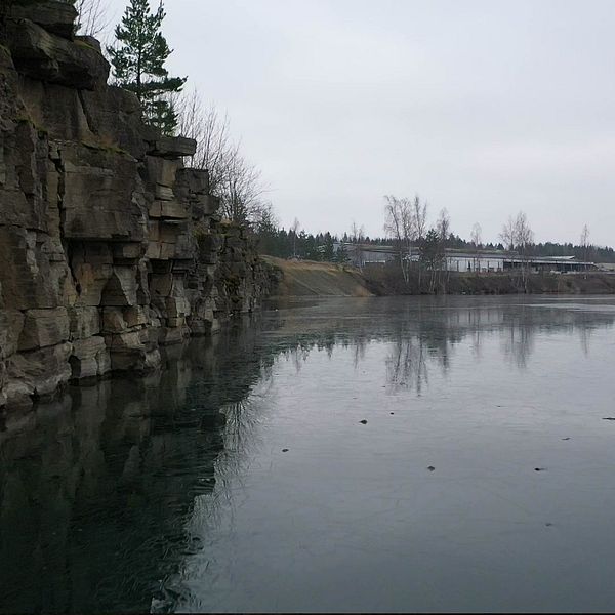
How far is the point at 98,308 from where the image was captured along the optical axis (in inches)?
837

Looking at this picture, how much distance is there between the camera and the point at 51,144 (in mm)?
18344

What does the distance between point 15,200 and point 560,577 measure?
13505mm

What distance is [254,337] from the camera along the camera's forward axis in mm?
35125

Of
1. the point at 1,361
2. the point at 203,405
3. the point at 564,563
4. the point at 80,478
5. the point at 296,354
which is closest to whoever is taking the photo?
the point at 564,563

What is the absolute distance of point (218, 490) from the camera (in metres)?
10.7

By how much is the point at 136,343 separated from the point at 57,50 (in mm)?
8880

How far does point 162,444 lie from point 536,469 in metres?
7.05

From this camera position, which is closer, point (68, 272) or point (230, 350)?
point (68, 272)

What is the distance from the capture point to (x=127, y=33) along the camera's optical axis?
3891 cm

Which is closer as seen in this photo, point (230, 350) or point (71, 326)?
point (71, 326)

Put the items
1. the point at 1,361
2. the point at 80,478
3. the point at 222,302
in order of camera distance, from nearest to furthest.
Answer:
1. the point at 80,478
2. the point at 1,361
3. the point at 222,302

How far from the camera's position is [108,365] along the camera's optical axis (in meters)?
21.3

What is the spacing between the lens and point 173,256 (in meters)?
27.7

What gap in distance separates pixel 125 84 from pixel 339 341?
19.8 meters

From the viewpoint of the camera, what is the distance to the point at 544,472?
1142 cm

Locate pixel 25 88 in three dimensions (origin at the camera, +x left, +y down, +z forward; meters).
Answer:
(7.64, -5.92, 18.70)

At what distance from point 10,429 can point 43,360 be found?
3.03 m

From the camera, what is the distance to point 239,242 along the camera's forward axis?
168 ft

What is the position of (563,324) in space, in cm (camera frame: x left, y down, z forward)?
(-1553, 103, 4197)

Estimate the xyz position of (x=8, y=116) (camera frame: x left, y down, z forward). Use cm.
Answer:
(675, -432, 1561)

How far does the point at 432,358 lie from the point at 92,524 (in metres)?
18.1

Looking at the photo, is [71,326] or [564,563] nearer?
[564,563]
